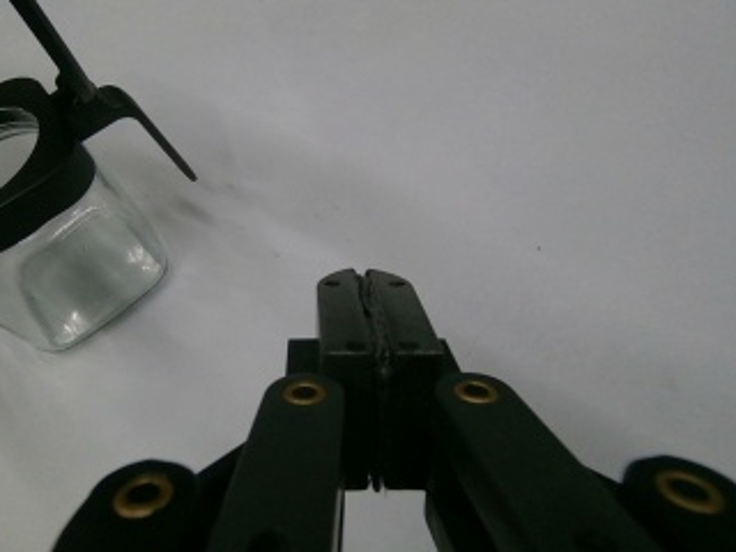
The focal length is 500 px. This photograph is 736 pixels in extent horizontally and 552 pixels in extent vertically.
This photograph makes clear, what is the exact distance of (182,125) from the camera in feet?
0.919

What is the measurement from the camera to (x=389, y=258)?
22.2cm

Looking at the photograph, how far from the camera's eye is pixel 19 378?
0.208m

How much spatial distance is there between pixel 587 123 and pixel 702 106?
0.051m

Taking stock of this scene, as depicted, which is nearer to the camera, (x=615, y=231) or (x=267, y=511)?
(x=267, y=511)

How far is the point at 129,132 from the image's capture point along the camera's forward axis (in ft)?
0.931

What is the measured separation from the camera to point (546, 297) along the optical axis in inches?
8.11

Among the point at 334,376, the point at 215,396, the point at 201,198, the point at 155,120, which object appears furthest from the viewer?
the point at 155,120

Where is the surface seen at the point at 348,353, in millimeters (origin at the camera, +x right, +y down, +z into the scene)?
(-3, 12, 79)

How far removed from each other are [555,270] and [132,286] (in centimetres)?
18.2

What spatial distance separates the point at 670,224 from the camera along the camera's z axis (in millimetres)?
218

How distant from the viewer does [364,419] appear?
0.080 m

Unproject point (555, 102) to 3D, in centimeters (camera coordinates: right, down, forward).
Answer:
(9.3, -8.7, 25.9)

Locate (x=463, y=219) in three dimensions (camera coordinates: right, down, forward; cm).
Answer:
(4.2, -2.5, 22.8)

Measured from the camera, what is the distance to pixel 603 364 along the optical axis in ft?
0.625

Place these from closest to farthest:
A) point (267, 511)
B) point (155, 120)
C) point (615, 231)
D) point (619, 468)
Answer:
1. point (267, 511)
2. point (619, 468)
3. point (615, 231)
4. point (155, 120)

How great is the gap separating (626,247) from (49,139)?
8.85 inches

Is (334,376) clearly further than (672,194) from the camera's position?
No

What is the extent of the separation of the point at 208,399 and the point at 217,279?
0.183 feet

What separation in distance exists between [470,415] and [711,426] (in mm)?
152

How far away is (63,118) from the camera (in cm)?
17.2

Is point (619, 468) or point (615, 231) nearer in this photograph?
point (619, 468)

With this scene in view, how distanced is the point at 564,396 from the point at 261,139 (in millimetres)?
192
